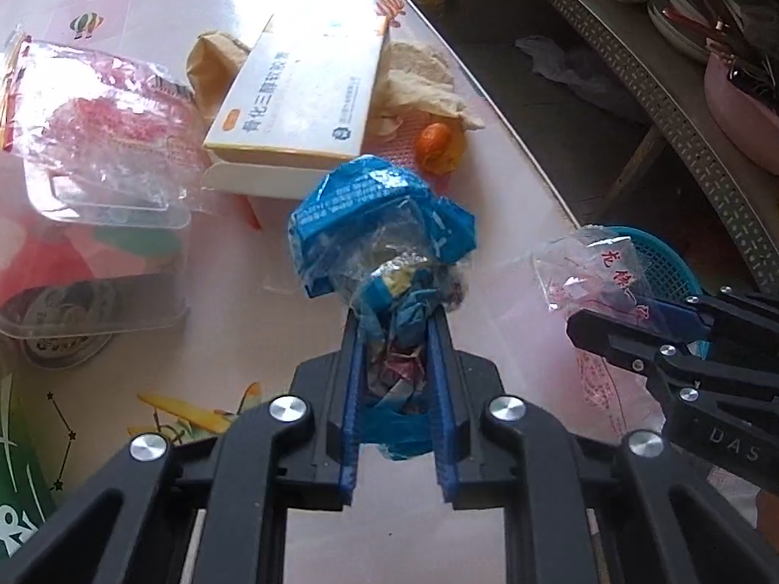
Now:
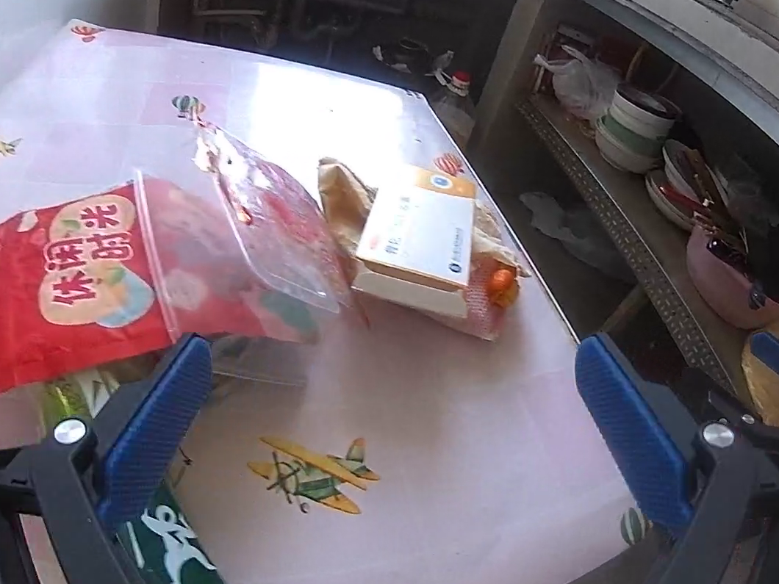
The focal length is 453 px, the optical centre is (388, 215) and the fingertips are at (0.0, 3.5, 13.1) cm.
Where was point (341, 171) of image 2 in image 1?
[210, 42]
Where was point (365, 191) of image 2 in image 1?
[245, 58]
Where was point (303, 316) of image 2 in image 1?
[156, 239]
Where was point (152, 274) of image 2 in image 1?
out of view
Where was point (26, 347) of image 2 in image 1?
out of view
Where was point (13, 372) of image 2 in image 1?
out of view
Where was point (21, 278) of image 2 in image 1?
out of view
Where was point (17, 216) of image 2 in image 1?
out of view
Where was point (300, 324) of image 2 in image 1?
[151, 249]
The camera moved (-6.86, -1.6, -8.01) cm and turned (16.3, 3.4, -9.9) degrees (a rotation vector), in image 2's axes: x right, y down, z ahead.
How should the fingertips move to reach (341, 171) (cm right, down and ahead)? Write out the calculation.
Same point in image 1: (210, 42)
Lens distortion: too large to triangulate
Depth ~ 32.2 cm
Right of the camera = (x - centre x) * depth / focal length = (341 - 388) * 32.2 / 453 = -3.3 cm
Down from the camera = (y - centre y) * depth / focal length = (171 - 215) * 32.2 / 453 = -3.1 cm
From the fingertips = (right, down, depth) - fingertips = (-3.3, -3.1, 32.2) - (0.0, 3.5, 13.1) = (-3.3, -6.6, 19.1) cm
Would closing now pinch that exact spot? no
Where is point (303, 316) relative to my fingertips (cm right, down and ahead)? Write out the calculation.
Same point in image 1: (156, 239)
Lens distortion: too large to triangulate
Depth ~ 23.6 cm
Right of the camera ~ -4.6 cm
Down from the camera ~ 5.5 cm
From the fingertips = (right, down, depth) - fingertips = (-4.6, 5.5, 23.6) - (0.0, 3.5, 13.1) = (-4.6, 2.0, 10.5) cm
Would closing now pinch that exact spot? no
